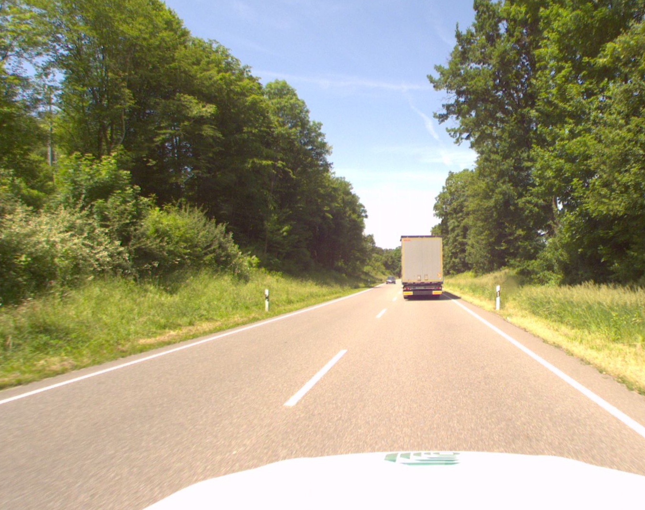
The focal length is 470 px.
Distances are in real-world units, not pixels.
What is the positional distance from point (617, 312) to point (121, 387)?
10195 millimetres

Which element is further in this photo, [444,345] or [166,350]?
[166,350]

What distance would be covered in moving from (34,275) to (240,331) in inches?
334

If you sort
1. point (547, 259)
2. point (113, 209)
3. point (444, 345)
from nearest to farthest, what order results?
point (444, 345) < point (113, 209) < point (547, 259)

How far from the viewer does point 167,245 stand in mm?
27174

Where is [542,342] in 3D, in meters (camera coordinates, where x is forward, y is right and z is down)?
(9.47, 4.83, 1.89)

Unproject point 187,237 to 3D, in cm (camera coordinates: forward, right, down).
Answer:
(2810, -706, -91)

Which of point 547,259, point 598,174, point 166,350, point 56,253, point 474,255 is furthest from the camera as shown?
point 474,255

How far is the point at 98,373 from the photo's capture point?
8.59 metres

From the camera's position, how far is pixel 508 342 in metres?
9.76

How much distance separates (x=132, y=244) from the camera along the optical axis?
2210 centimetres

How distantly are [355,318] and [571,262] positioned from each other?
11.0 metres

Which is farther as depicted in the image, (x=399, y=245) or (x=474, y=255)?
(x=474, y=255)

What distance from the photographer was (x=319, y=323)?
1591cm

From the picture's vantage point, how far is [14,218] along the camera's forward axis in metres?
18.7

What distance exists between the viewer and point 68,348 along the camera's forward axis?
11980 mm

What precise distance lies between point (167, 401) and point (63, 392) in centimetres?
176

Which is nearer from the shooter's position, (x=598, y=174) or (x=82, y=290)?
(x=598, y=174)

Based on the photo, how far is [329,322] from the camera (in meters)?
15.9

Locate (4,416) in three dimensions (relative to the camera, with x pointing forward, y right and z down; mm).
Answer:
(6095, -3494, 1828)

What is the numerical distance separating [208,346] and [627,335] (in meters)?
9.59

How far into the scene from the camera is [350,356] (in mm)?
8996

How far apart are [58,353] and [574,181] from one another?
625 inches
